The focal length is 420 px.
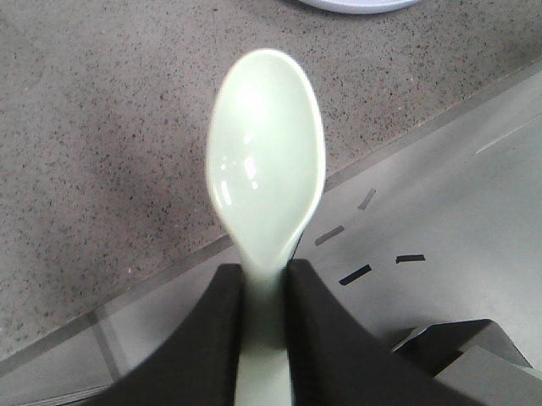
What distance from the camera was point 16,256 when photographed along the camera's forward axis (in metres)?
0.295

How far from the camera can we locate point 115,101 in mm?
341

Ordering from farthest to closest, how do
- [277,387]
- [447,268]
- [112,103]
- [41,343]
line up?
1. [447,268]
2. [112,103]
3. [41,343]
4. [277,387]

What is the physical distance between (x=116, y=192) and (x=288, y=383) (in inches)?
9.17

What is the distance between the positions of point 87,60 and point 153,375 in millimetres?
345

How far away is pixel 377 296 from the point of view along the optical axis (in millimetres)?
1003

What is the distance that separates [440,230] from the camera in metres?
1.054

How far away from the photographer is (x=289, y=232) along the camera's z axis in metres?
0.118

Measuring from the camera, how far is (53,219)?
304mm

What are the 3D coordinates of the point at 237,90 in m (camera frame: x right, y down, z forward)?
(-0.006, -0.028, 0.123)

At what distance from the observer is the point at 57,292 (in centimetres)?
28.7

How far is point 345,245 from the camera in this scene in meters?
1.062

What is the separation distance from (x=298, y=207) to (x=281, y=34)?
0.924 feet

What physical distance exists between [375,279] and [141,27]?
32.98 inches

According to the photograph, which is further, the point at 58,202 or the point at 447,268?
the point at 447,268

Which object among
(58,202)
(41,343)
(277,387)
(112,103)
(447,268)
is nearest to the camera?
(277,387)

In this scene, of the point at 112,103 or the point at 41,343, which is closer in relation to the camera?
the point at 41,343

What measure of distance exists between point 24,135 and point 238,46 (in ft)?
0.612

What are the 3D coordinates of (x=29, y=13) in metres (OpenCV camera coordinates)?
(-0.205, -0.156, 0.377)

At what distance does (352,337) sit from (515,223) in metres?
1.163

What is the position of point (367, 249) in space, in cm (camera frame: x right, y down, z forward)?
(27.3, 15.8, 104.6)

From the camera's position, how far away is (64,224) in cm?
30.3

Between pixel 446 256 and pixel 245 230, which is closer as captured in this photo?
pixel 245 230
